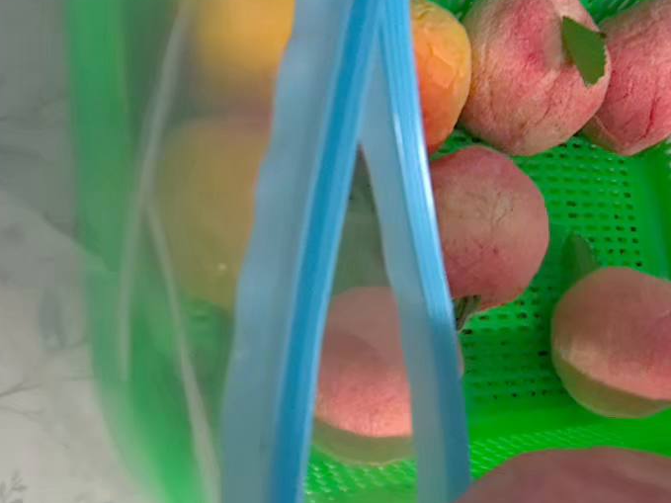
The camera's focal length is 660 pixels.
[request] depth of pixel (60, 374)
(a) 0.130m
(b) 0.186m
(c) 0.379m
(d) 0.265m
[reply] d
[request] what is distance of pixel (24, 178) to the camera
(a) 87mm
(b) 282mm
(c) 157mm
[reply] b
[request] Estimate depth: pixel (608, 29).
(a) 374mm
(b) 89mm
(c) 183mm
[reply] a
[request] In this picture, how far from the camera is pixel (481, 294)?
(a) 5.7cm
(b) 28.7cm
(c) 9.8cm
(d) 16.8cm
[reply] b
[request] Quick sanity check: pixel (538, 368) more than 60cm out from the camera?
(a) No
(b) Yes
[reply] a
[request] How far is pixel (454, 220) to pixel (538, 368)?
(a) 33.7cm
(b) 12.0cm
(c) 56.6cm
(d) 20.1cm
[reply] b
